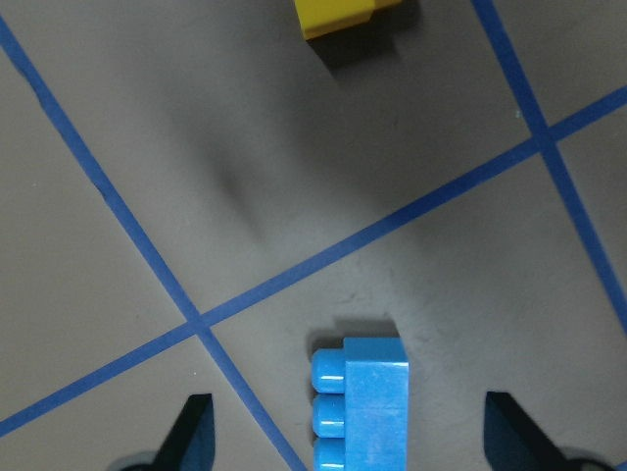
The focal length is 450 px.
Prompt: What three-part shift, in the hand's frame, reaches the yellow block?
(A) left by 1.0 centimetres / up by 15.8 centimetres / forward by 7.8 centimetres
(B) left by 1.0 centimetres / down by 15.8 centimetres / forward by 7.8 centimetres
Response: (A)

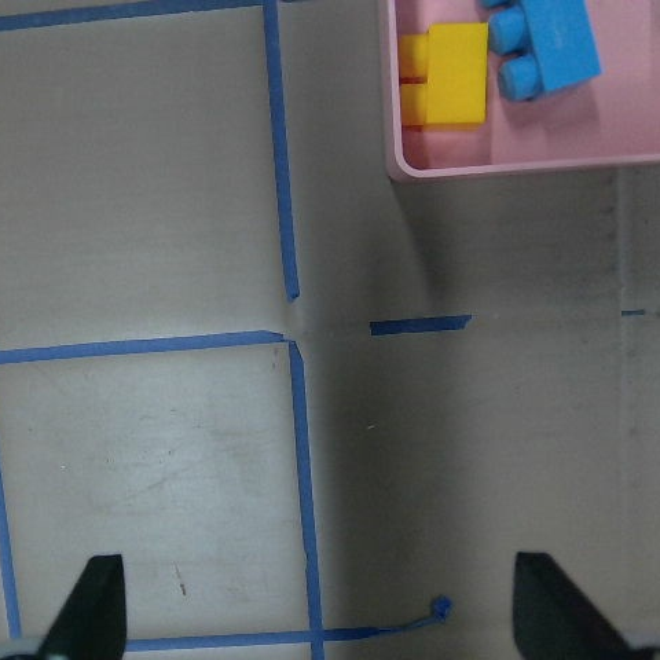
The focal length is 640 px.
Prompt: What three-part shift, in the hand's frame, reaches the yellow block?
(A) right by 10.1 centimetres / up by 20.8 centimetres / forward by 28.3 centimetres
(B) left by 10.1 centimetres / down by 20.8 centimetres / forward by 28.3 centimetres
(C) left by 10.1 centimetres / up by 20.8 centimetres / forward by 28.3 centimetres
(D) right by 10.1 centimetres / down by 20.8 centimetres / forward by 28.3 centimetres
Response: (A)

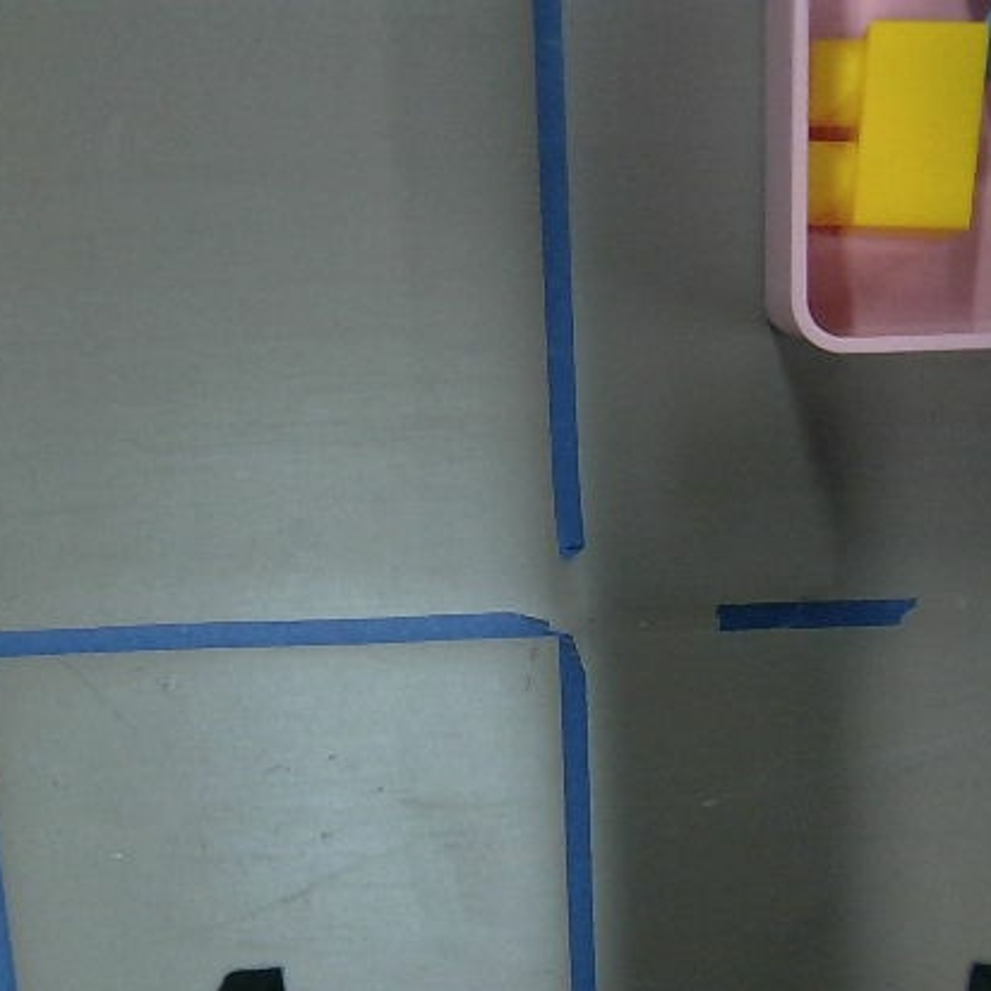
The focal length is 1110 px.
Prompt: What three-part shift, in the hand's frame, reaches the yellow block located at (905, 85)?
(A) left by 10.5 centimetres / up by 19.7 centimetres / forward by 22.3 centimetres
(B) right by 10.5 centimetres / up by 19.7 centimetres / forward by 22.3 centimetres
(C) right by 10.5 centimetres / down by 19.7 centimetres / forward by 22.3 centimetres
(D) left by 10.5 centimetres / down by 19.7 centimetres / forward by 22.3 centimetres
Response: (B)

